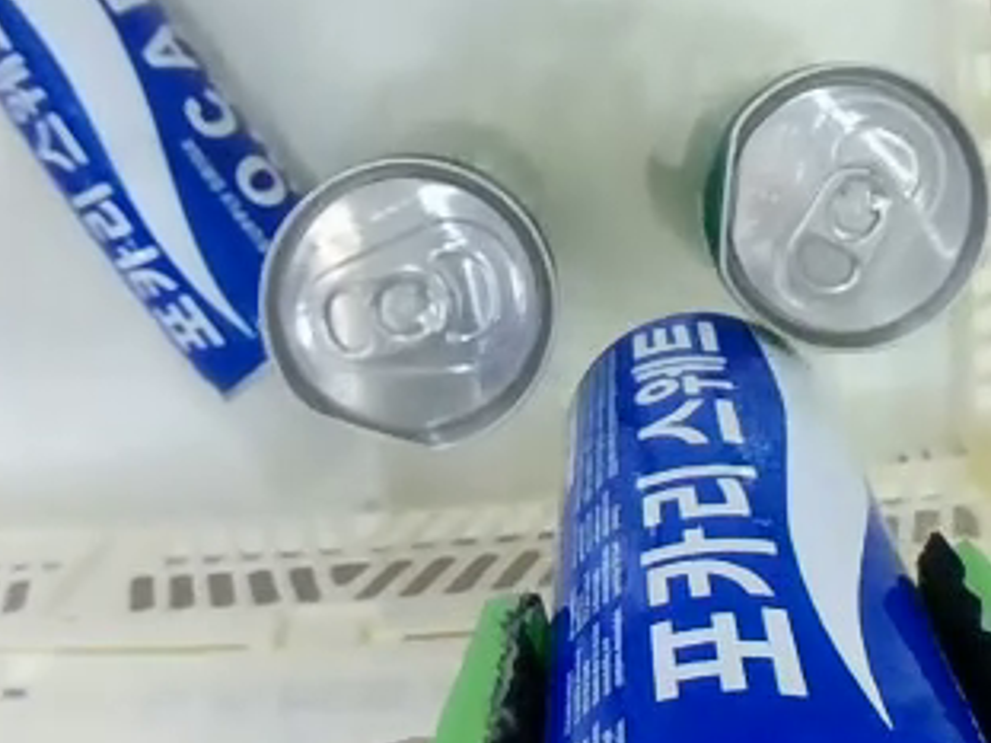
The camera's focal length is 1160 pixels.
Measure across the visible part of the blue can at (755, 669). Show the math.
Actual size: about 4.4 cm
Edges: (554, 675), (952, 665)
Size in the image = sqrt((952 - 554)^2 + (675 - 665)^2) = 398 px
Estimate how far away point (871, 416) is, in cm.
34.4
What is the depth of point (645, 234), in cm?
33.0
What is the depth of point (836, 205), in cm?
20.0
